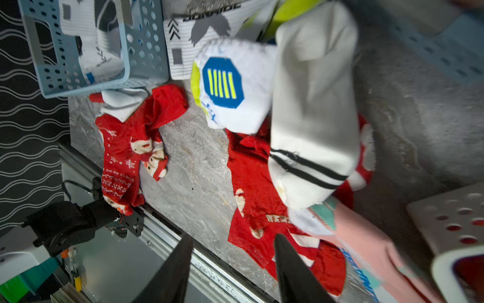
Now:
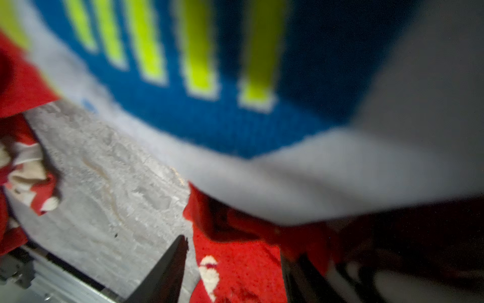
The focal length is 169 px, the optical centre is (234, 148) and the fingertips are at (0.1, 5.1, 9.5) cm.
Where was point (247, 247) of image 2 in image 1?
[256, 178]
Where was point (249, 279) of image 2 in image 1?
[260, 199]
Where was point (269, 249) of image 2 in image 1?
[266, 176]
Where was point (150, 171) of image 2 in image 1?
[211, 147]
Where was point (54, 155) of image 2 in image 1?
[168, 146]
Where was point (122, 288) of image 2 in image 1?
[192, 229]
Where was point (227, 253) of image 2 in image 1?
[247, 184]
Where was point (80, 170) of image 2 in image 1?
[179, 153]
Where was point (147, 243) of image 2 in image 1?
[208, 191]
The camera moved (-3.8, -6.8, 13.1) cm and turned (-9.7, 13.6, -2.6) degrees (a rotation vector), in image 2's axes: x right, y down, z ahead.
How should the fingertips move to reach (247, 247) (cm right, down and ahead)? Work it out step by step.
Same point in image 1: (256, 178)
Lens distortion: small
With the camera's turn undone = (256, 178) rotated by (9.7, -13.6, 2.6) degrees = (215, 149)
Shift in y = 149 - 247 = -98 px
Pixels from centre = 149 - 148 = 1 px
Depth = (focal length * move down - pixels from centre * move ahead) / shift = (169 * (-6.8) - 1 * 13.1) / (-98) = (-1149.2 - 13.1) / (-98) = -1162.3 / (-98) = 11.9 cm
Right of the camera: about 0.9 cm
Down from the camera: about 6.5 cm
Offset = (right, down, depth) - fingertips = (0.9, 6.5, 11.9) - (0.1, 5.1, 9.5) = (0.8, 1.4, 2.4) cm
Between the fingers? no
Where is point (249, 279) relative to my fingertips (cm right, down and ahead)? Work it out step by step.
Same point in image 1: (260, 199)
Lens distortion: small
With the camera's turn undone = (260, 199) rotated by (9.7, -13.6, 2.6) degrees = (218, 169)
Shift in y = 169 - 279 = -110 px
Pixels from centre = 169 - 148 = 21 px
Depth = (focal length * move down - pixels from centre * move ahead) / shift = (169 * (-6.8) - 21 * 13.1) / (-110) = (-1149.2 - 275.1) / (-110) = -1424.3 / (-110) = 12.9 cm
Right of the camera: about 1.1 cm
Down from the camera: about 9.3 cm
Offset = (right, down, depth) - fingertips = (1.1, 9.3, 12.9) - (0.1, 5.1, 9.5) = (1.0, 4.2, 3.4) cm
Between the fingers? no
